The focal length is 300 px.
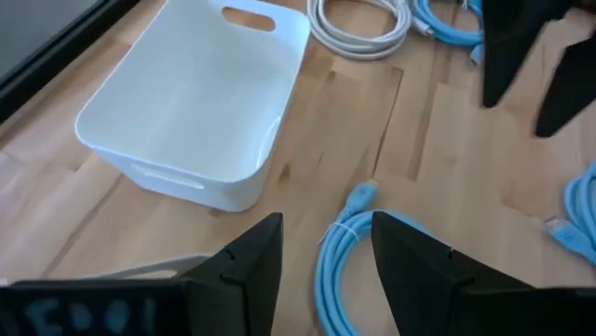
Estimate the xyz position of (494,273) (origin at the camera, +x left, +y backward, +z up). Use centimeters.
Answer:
(-4.1, -6.3, -2.1)

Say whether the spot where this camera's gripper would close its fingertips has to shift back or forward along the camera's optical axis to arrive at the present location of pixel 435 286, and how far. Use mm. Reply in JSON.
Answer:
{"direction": "back", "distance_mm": 45}

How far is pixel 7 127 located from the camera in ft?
0.97

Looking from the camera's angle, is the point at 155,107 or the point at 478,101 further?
the point at 478,101

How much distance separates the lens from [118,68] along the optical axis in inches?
9.50

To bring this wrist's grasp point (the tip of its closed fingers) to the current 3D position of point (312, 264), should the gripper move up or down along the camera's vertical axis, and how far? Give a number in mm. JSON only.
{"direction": "down", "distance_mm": 62}

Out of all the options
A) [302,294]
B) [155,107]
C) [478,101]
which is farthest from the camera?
[478,101]

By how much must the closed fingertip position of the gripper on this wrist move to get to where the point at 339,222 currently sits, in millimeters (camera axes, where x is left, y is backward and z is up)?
(-24, -156, -26)

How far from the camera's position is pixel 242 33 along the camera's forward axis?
1.081 feet

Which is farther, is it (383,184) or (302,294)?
(383,184)

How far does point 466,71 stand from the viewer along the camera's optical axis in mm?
411

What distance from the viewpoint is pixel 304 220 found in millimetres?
280

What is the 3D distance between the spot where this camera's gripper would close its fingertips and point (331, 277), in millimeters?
149

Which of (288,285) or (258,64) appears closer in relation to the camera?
(288,285)

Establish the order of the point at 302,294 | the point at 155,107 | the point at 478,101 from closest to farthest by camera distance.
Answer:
the point at 302,294, the point at 155,107, the point at 478,101

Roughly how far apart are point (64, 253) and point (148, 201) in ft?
0.24

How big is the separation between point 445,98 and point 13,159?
0.47m

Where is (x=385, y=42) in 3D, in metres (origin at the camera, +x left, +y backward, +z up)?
(-0.110, -0.390, 0.167)

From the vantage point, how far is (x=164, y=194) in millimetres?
279

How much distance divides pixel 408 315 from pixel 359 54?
36.9cm

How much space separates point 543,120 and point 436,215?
0.14m

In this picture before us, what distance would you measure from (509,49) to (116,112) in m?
0.29

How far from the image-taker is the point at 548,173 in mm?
337

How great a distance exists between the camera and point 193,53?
1.127 feet

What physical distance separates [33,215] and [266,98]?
0.799 feet

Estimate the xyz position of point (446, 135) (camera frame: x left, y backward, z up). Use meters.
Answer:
(-0.169, -0.348, 0.041)

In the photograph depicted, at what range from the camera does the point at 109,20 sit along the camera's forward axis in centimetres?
36.9
